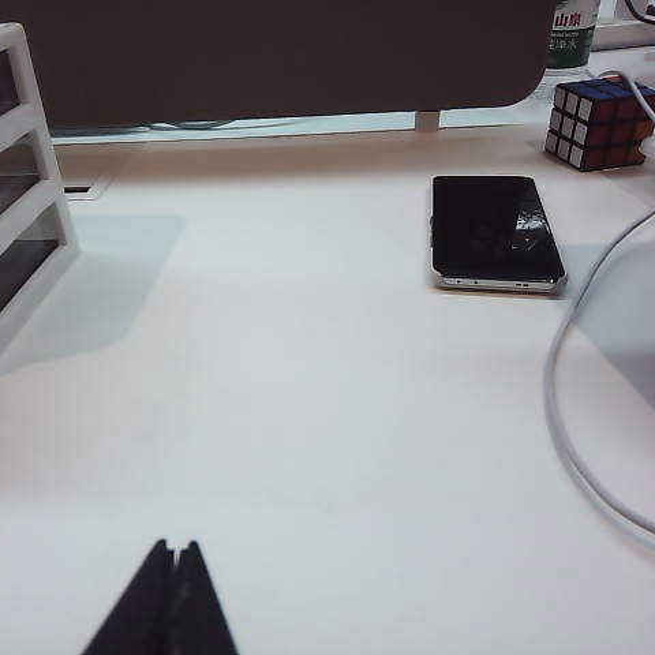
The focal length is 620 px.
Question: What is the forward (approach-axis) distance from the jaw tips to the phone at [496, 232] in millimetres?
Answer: 344 mm

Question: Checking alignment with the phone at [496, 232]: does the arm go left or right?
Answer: right

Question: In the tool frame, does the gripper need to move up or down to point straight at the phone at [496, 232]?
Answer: down

